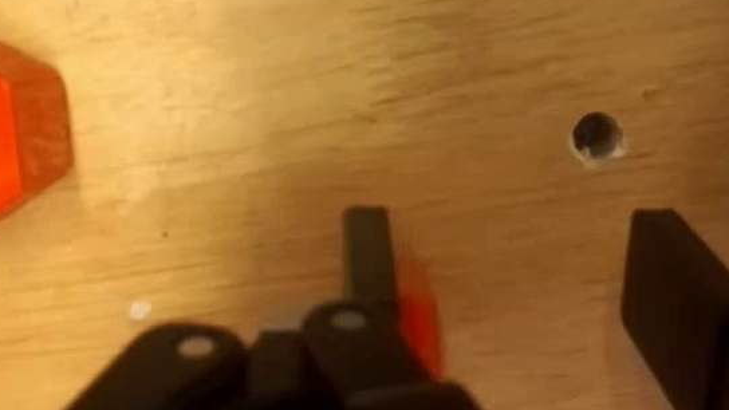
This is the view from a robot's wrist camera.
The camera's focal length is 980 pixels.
For this image, determine the depth of the point at (283, 20). Reply in plain English.
Around 7.8 inches.

The point at (389, 148) and the point at (543, 217): distance? Reply in plain English.
Around 1.4 inches.

Need depth of the point at (406, 236) from the camera. Reply in plain English.
The camera is 8.1 inches from the point at (406, 236).

